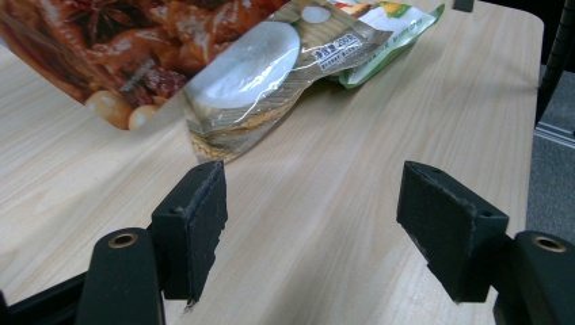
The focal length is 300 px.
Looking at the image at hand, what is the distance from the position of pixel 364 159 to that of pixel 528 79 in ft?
0.60

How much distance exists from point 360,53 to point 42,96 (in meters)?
0.25

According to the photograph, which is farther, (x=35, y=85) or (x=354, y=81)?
(x=35, y=85)

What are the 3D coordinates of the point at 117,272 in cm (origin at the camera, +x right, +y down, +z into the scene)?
(-3.3, 2.1, 5.7)

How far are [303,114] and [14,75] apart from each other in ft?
0.81

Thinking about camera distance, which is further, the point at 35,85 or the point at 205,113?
the point at 35,85

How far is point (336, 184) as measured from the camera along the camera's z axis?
0.612 feet

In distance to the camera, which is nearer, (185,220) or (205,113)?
(185,220)

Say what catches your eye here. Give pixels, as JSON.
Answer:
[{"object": "clear packet", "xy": [258, 68]}]

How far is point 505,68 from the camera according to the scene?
0.27 meters

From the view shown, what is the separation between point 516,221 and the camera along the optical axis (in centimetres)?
17.3

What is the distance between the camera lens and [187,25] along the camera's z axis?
174 mm

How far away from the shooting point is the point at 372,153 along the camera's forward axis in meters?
0.20

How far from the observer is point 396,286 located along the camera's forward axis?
0.493 feet

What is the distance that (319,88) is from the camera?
0.24 metres

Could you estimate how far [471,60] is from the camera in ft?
0.89

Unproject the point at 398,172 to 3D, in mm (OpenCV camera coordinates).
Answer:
(72, 7, 193)

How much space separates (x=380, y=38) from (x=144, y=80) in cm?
15.3
